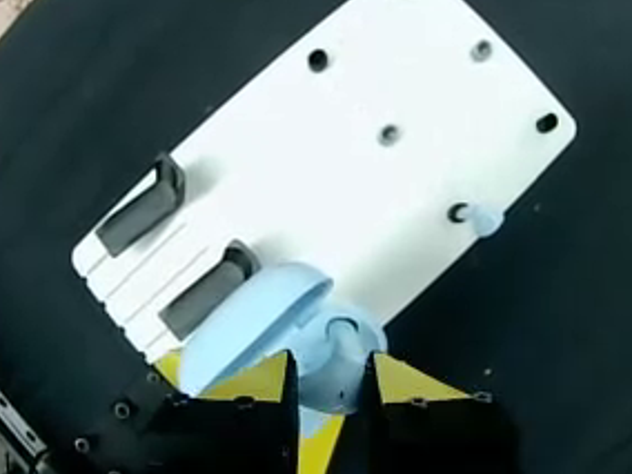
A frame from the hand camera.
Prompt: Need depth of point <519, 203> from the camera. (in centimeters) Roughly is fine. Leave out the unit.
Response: 27

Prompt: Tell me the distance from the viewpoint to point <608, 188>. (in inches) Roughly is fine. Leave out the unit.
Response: 11

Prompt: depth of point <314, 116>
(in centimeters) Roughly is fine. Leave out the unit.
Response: 27

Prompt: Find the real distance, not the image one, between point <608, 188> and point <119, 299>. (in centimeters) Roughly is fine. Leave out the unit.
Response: 33

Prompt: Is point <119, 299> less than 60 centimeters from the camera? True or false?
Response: True.

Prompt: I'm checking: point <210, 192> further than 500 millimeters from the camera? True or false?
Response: False.

